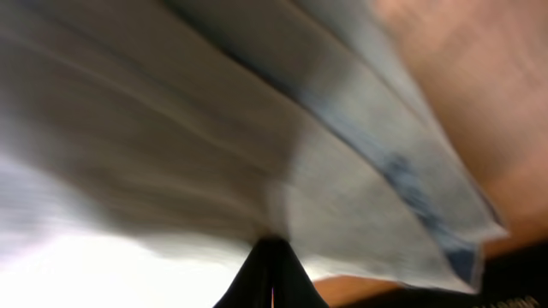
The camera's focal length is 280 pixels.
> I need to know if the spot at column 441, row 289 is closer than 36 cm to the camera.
Yes
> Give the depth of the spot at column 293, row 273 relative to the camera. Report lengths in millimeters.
Around 67 mm
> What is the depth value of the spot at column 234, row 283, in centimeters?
Around 6.3 cm
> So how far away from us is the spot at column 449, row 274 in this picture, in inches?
Around 5.5 in
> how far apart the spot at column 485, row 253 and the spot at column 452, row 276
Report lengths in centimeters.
Around 2.0 cm
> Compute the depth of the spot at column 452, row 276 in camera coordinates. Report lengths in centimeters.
Around 13.9 cm
